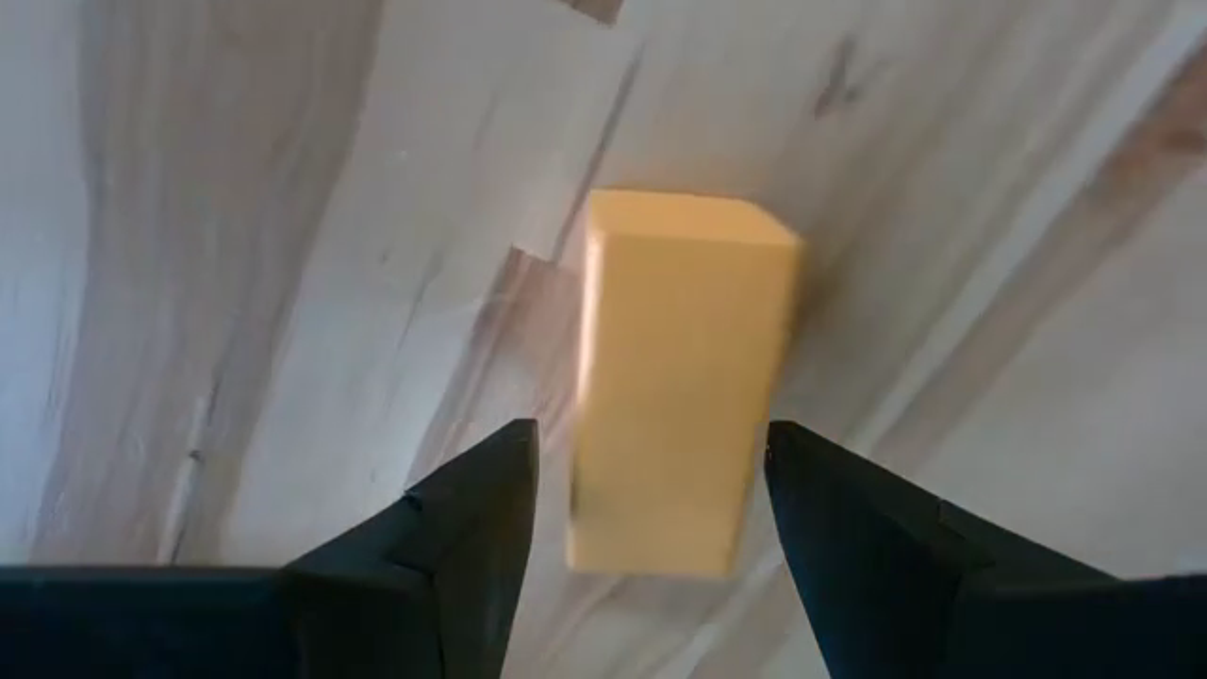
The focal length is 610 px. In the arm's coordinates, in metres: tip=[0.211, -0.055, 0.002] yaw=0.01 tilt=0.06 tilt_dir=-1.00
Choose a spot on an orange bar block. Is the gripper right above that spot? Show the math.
Orange bar block: pixel (670, 385)
Going straight down, the gripper lands at: (664, 451)
Gap right in the image ≈ -0.002 m
Gap up in the image ≈ 0.019 m
Image right, in the arm's axes = (cos(yaw), sin(yaw)) = (cos(0.01), sin(0.01)) = (1.000, 0.010)
Image up, in the arm's axes = (-sin(yaw), cos(yaw)) = (-0.010, 1.000)
Move = gap right × image right + gap up × image up = -0.002 × (1.000, 0.010) + 0.019 × (-0.010, 1.000) = (-0.002, 0.019) m
Goal = tip + move = (0.211, -0.055) + (-0.002, 0.019) = (0.209, -0.036) m
Distance to move = √((-0.002)² + 0.019²) = 0.019 m
Lined up (within 0.02 m)? 0.019 < 0.02, so yes
